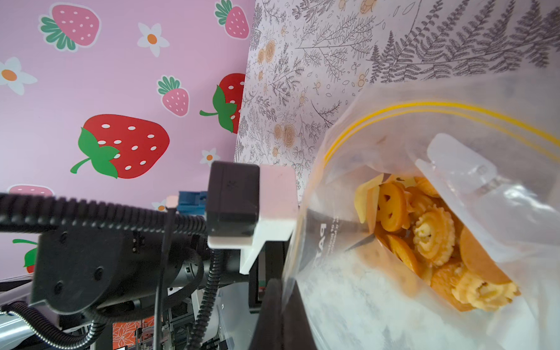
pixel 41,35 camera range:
0.399m
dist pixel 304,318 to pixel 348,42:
0.300m
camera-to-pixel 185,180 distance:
0.677m
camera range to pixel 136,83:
0.502m
